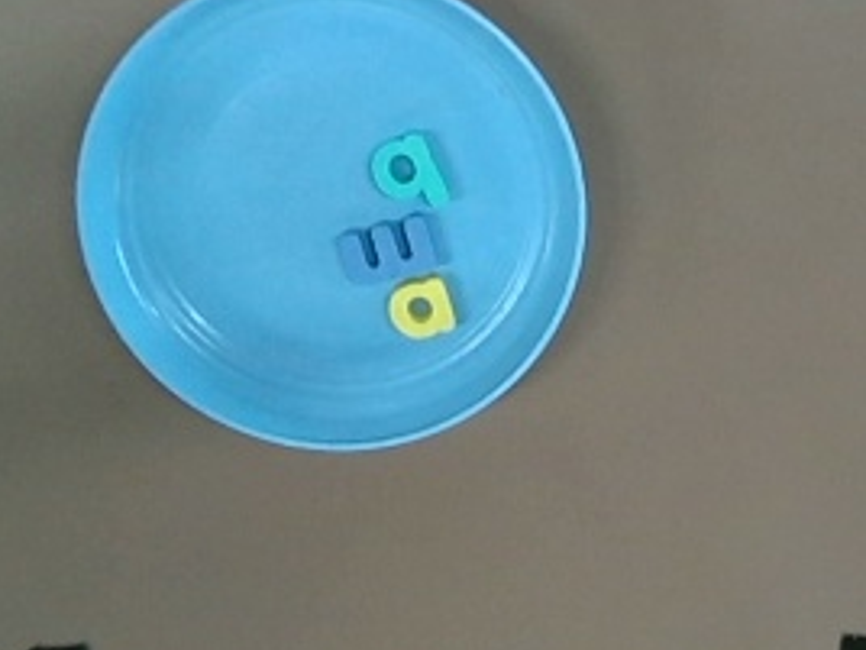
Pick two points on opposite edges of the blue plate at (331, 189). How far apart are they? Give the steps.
True span ≈ 19.8 cm
Edges: (79, 206), (586, 206)
Span in the image = 586 - 79 = 507 px
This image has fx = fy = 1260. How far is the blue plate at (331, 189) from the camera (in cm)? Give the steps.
Depth = focal length · true span / span in the image = 1260 · 19.8 / 507 = 49.2 cm
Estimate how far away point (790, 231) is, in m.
0.522
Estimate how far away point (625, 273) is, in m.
0.525
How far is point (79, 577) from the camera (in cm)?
55.7
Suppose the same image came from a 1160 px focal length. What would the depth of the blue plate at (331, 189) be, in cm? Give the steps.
Depth = focal length · true span / span in the image = 1160 · 19.8 / 507 = 45.3 cm
